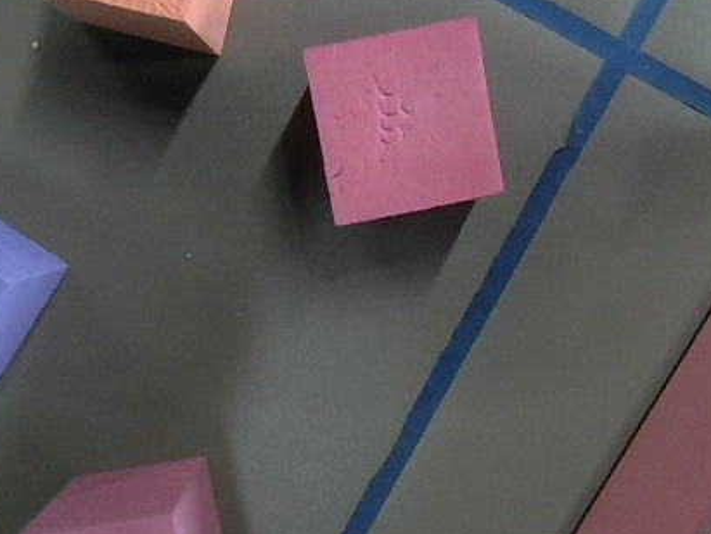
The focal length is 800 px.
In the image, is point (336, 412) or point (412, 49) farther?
point (336, 412)

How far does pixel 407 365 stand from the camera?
345 mm

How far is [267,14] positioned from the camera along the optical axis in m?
0.33

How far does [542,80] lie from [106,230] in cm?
19.5

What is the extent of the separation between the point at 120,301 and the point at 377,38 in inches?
6.26

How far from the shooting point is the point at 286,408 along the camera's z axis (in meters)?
0.35

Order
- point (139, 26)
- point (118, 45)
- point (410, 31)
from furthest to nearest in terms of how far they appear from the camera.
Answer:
point (118, 45) → point (139, 26) → point (410, 31)

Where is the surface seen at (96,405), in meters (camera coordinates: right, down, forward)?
(-0.113, 0.060, 0.348)

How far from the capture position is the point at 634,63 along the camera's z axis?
332 mm

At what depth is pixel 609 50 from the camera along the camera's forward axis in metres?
0.33

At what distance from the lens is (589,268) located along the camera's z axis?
13.41 inches

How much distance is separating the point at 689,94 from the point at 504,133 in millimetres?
79

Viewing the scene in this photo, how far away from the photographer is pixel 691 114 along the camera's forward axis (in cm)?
33.4

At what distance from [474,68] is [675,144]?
11.2cm

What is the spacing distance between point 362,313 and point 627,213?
120 millimetres

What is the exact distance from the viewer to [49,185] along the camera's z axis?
340 mm

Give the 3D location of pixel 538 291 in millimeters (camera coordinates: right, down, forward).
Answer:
(79, 10, 342)

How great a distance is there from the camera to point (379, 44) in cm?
27.6

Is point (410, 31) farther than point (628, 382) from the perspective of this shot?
No

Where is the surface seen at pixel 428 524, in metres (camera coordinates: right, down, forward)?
(0.032, 0.114, 0.352)

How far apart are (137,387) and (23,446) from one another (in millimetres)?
57

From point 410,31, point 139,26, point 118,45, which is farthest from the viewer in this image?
point 118,45

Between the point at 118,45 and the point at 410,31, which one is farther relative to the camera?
the point at 118,45
